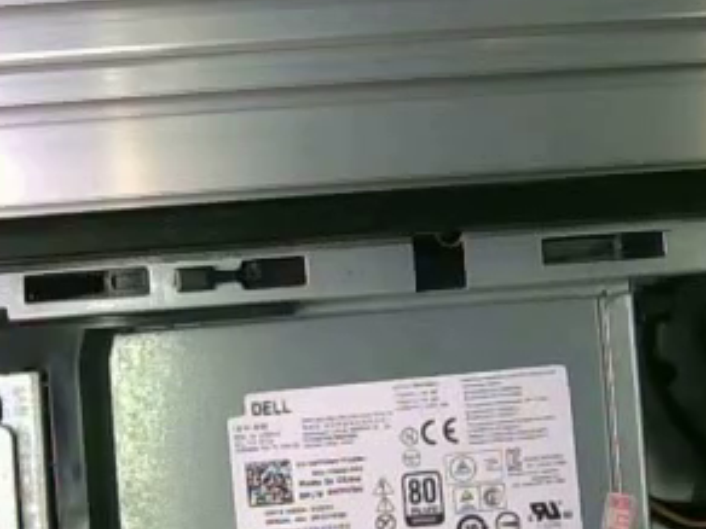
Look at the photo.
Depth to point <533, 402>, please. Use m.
0.213

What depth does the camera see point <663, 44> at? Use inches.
15.1

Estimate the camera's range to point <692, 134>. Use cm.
37.9

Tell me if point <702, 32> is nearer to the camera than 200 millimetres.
nope

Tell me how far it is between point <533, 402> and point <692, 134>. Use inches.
8.2

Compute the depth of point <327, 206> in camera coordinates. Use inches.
8.2

